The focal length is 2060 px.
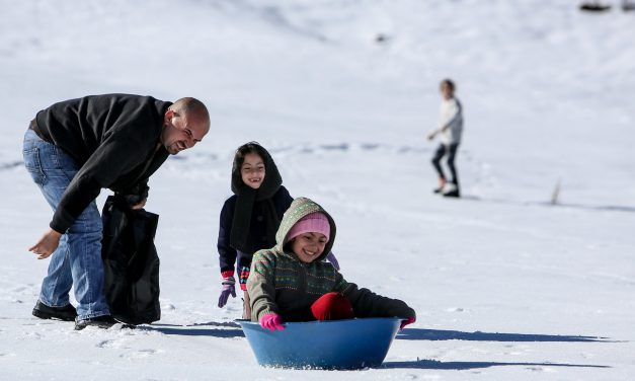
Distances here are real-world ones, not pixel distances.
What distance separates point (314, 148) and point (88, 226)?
21775mm

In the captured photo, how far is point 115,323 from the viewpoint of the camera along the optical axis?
10016mm

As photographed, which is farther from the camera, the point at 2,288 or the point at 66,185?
the point at 2,288

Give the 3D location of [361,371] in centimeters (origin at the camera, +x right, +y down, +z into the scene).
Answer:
(16, 67, 766)

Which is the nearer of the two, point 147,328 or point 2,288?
point 147,328

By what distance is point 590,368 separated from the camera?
25.7 feet

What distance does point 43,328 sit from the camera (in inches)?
388

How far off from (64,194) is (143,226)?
120 centimetres

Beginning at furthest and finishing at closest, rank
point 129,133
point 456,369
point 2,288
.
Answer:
1. point 2,288
2. point 129,133
3. point 456,369

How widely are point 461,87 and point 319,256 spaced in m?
40.7

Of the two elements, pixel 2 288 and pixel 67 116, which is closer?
pixel 67 116

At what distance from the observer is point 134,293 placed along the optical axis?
10.2 meters

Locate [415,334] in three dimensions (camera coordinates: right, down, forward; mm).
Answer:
(495, 728, 10391)

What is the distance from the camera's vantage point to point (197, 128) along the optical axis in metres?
9.37

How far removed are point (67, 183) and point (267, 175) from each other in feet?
3.91

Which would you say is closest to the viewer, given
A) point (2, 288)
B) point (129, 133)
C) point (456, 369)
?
point (456, 369)

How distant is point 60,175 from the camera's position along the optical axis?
32.9 feet

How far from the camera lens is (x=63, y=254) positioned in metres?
10.6

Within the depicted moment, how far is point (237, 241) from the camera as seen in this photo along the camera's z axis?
10.8m

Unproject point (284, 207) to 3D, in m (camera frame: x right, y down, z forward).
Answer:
(-0.18, 0.09, 10.96)

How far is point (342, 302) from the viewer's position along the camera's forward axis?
26.1ft

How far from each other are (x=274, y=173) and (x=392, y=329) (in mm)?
2957

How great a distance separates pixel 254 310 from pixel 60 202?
1.61m
